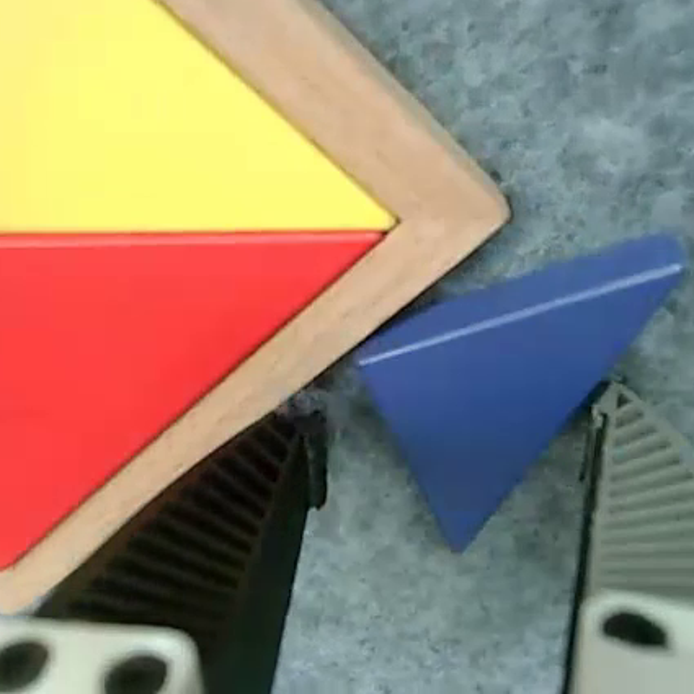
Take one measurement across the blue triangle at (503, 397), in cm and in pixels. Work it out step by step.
Actual size ~ 4.0 cm
Edge pixels: (402, 449), (646, 324)
Size in pixels = sqrt((646 - 402)**2 + (449 - 324)**2) = 274 px
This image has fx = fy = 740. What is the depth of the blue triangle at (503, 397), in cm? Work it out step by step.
Depth = focal length * actual size / size in pixels = 740 * 4.0 / 274 = 10.8 cm
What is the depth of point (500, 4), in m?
0.085
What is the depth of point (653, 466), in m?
0.097
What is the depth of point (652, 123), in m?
0.093
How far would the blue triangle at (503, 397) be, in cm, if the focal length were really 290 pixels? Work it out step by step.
Depth = focal length * actual size / size in pixels = 290 * 4.0 / 274 = 4.2 cm
